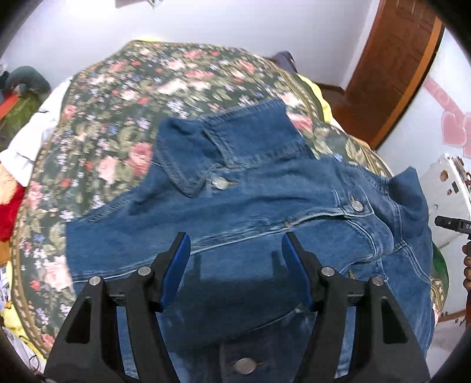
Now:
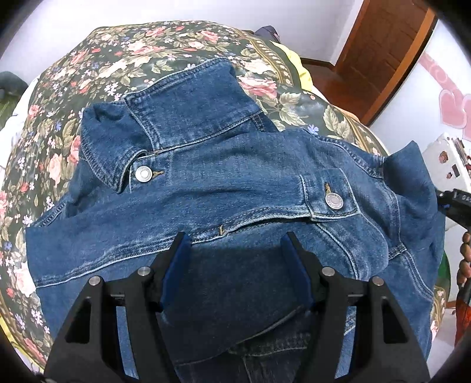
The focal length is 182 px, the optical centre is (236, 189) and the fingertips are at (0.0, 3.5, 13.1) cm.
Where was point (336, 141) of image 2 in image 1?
[355, 166]
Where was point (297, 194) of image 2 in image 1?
[334, 201]
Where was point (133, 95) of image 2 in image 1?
[209, 118]
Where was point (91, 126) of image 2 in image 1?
[168, 137]
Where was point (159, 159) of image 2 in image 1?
[232, 172]
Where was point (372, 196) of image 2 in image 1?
[380, 205]
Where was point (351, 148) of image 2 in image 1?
[365, 171]
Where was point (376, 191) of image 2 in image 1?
[383, 201]
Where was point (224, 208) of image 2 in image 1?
[288, 209]
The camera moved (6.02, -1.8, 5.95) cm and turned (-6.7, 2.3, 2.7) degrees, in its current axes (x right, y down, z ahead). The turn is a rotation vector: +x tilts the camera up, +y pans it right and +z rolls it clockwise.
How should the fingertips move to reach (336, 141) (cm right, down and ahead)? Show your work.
Match in image 1: (355, 166)
Lens distortion: too large to triangulate
Depth ≈ 17.6 cm
Right of the camera ≈ 11.3 cm
Down from the camera ≈ -5.5 cm
Offset = (right, down, depth) - fingertips = (11.3, -5.5, 17.6) - (0.0, 3.5, 13.1) = (11.3, -9.0, 4.5) cm
Would the fingertips close on that exact spot? no
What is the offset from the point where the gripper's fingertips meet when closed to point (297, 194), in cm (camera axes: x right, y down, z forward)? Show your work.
Match in image 1: (334, 201)
Lens distortion: too large to triangulate
Depth ≈ 13.9 cm
Right of the camera ≈ 4.9 cm
Down from the camera ≈ 0.4 cm
Offset = (right, down, depth) - fingertips = (4.9, 0.4, 13.9) - (0.0, 3.5, 13.1) = (4.9, -3.1, 0.8) cm
Would the fingertips close on that exact spot? no
